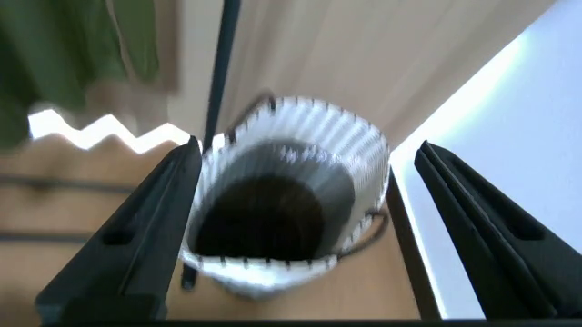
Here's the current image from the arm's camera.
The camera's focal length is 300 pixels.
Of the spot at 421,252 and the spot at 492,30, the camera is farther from the spot at 421,252.
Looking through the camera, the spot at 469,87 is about 0.888m away.
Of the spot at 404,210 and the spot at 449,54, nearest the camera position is the spot at 449,54.
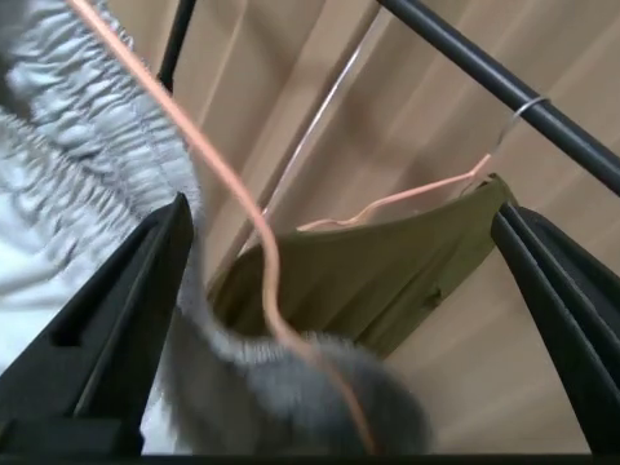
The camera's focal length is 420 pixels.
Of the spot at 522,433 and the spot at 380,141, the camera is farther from the spot at 522,433.
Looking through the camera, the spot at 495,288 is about 0.701m away.
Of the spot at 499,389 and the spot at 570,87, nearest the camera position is the spot at 570,87.
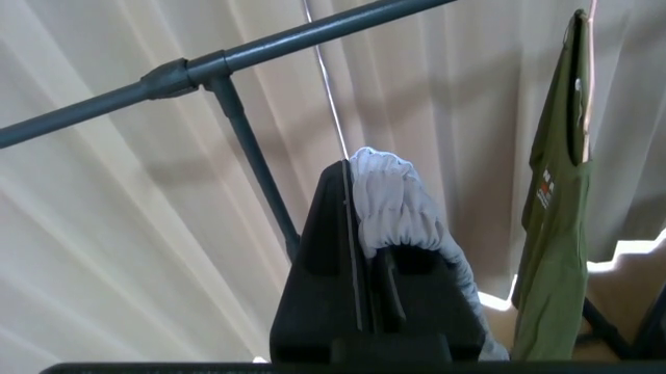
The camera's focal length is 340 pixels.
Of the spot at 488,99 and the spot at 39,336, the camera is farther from the spot at 39,336.
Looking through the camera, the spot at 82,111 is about 0.303m away.
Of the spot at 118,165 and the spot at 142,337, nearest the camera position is the spot at 118,165.
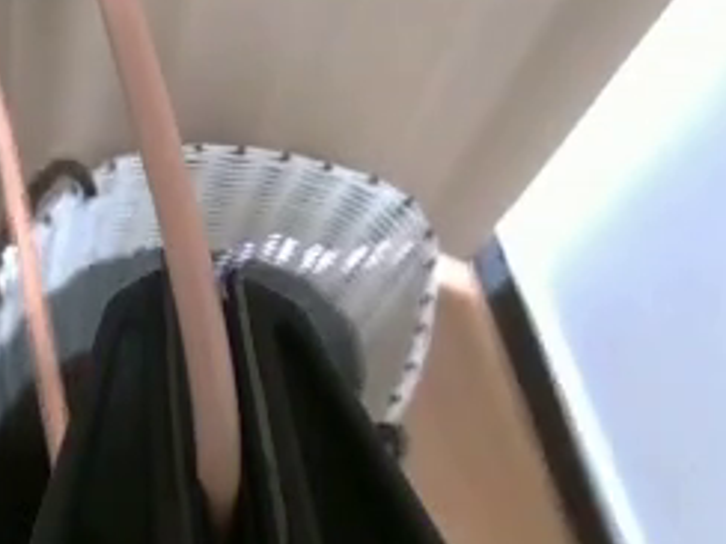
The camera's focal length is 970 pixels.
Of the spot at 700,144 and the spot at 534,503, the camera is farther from the spot at 534,503.
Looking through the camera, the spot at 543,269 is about 1.324m away.
